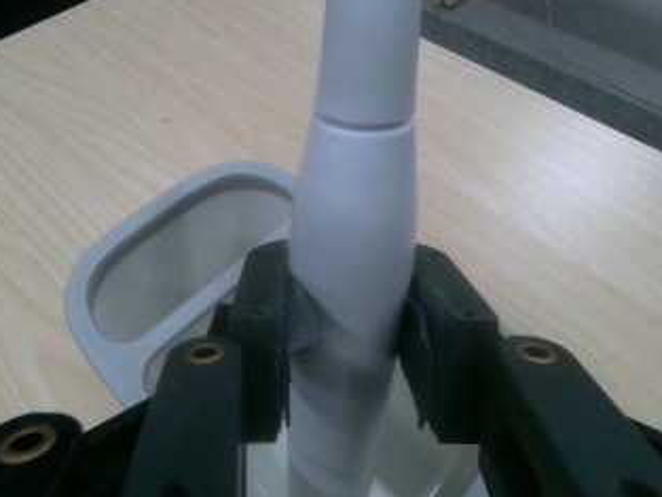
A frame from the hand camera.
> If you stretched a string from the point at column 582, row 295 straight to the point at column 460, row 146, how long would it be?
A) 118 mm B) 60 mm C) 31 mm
A)
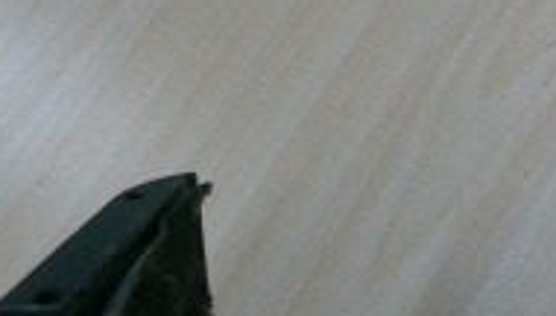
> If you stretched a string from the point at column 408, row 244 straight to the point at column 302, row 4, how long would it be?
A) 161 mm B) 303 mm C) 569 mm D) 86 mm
D)
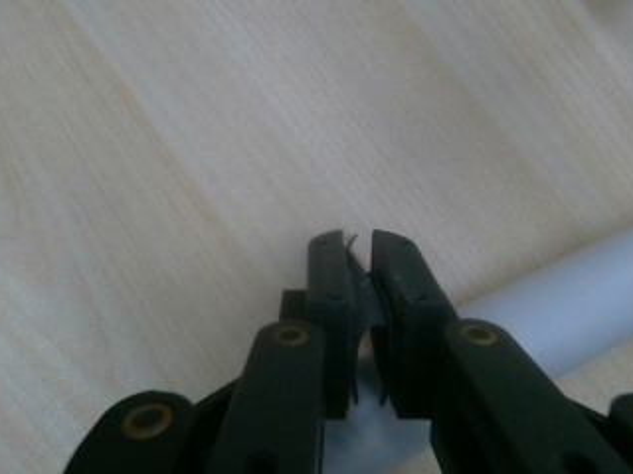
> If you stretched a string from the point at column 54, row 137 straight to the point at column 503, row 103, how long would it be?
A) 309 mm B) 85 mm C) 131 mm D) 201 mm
C)
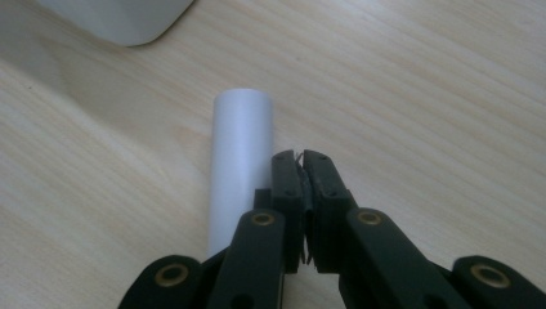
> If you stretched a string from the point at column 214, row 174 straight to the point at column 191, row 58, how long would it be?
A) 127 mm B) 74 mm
B)
